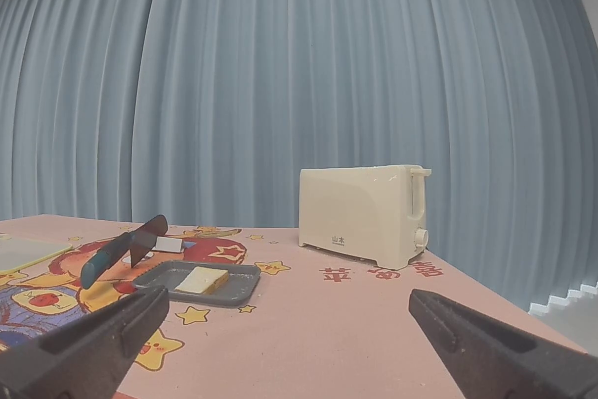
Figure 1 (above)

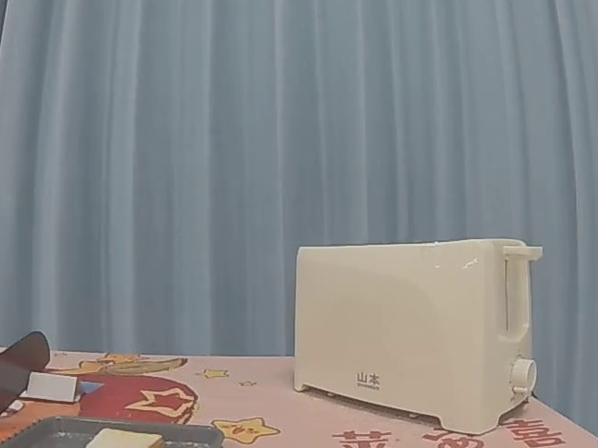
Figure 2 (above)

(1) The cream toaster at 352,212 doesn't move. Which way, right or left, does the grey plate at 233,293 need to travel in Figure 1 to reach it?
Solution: right
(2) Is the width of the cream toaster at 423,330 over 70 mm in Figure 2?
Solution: yes
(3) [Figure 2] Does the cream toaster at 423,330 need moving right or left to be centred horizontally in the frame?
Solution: left
